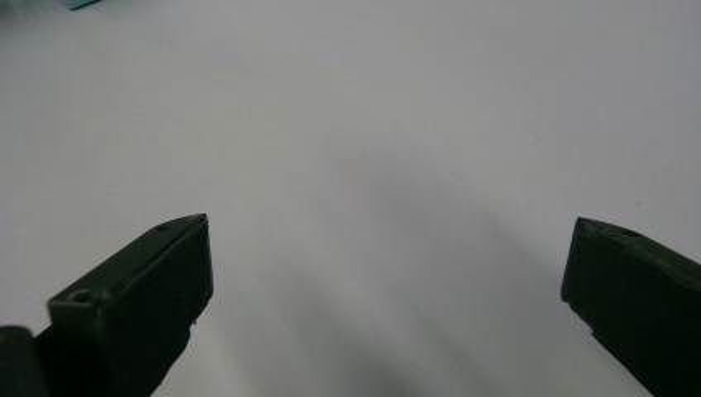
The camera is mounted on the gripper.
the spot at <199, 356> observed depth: 13.9 centimetres
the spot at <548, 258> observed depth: 14.9 centimetres
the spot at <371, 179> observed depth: 18.1 centimetres
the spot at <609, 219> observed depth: 15.8 centimetres
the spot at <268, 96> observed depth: 22.5 centimetres
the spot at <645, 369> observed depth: 7.0 centimetres
